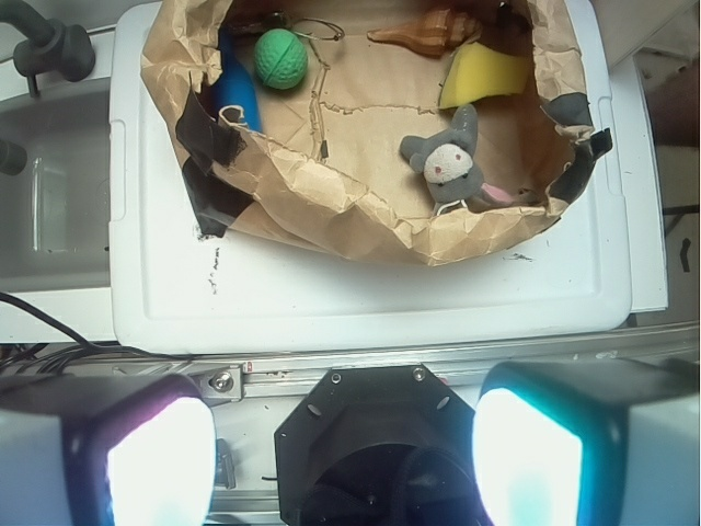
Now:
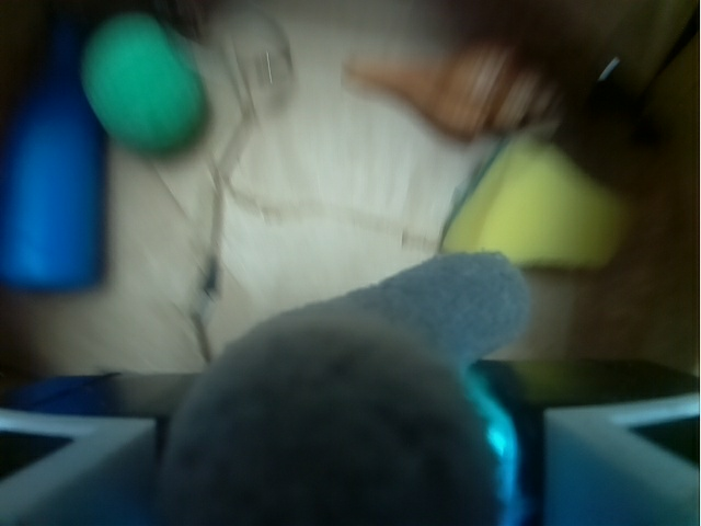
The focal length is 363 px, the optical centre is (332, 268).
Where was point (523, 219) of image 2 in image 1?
[472, 78]
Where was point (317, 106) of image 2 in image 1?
[359, 57]
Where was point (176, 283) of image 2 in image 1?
[306, 155]
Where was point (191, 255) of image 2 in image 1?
[310, 140]
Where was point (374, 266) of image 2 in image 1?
[406, 128]
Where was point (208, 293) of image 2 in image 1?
[323, 157]
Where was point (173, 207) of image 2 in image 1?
[296, 118]
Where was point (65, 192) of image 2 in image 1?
[249, 111]
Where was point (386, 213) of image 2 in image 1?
[406, 101]
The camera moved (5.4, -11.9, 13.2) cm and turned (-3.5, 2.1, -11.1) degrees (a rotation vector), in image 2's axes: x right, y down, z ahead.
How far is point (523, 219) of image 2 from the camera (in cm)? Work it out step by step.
Same point in image 1: (472, 78)
Lens distortion: small
With the camera's turn undone = (472, 78) rotated by (3.5, -2.1, 11.1) degrees = (498, 82)
Disparity in y = 82 - 219 = -137 px
Pixels from centre = 82 - 268 = -186 px
Depth = (focal length * move down - pixels from centre * move ahead) / disparity = (363 * (-11.9) - (-186) * 13.2) / (-137) = (-4319.7 - (-2455.2)) / (-137) = -1864.5 / (-137) = 13.6 cm
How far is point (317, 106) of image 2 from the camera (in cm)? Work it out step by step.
Same point in image 1: (359, 57)
Lens distortion: small
With the camera's turn undone = (359, 57) rotated by (3.5, -2.1, 11.1) degrees = (390, 36)
Disparity in x = 390 - 317 = 73 px
Pixels from centre = 390 - 332 = 58 px
Depth = (focal length * move right - pixels from centre * move ahead) / disparity = (363 * 5.4 - 58 * 13.2) / 73 = (1960.2 - 765.6) / 73 = 1194.6 / 73 = 16.4 cm
